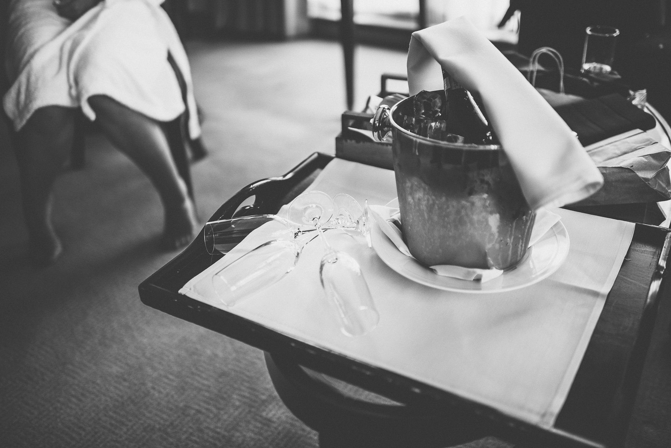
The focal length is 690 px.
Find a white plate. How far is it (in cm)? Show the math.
Location: (505, 281)
Opposite edges: (382, 260), (566, 259)
Apparent size = sqrt((566 - 382)^2 + (260 - 259)^2) = 184 px
Actual size ≈ 26.0 cm
Distance = focal length * actual size / apparent size = 690 * 26.0 / 184 = 97.5 cm
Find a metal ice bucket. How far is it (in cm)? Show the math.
Location: (456, 197)
Opposite edges: (376, 111), (516, 262)
Apparent size = sqrt((516 - 376)^2 + (262 - 111)^2) = 206 px
Actual size ≈ 27.3 cm
Distance = focal length * actual size / apparent size = 690 * 27.3 / 206 = 91.4 cm
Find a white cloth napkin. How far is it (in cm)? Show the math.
Location: (506, 111)
Opposite edges: (427, 28), (587, 196)
Apparent size = sqrt((587 - 427)^2 + (196 - 28)^2) = 232 px
Actual size ≈ 28.4 cm
Distance = focal length * actual size / apparent size = 690 * 28.4 / 232 = 84.5 cm
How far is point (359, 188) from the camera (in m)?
1.28
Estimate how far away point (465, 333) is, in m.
0.90
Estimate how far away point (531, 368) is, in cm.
84.4
